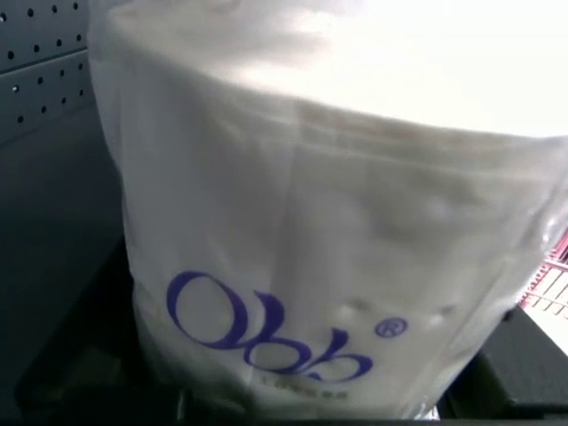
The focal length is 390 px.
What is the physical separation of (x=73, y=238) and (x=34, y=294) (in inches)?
1.72

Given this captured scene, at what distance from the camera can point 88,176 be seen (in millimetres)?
269

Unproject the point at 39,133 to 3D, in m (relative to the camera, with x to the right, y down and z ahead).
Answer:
(-0.200, -0.065, 0.300)

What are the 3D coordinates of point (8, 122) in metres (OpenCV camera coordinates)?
(-0.210, -0.069, 0.278)

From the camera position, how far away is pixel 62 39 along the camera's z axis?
0.31 meters

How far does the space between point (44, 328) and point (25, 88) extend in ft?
0.68

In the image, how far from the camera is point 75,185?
0.26 meters

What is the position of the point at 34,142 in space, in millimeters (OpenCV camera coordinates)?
(-196, -55, 288)

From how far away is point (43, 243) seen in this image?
212 mm

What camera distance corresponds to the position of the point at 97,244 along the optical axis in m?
0.22

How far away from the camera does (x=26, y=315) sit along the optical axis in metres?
0.17

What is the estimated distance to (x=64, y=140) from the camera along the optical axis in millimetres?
300

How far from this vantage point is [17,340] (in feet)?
0.54

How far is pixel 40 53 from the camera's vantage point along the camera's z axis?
0.29 meters
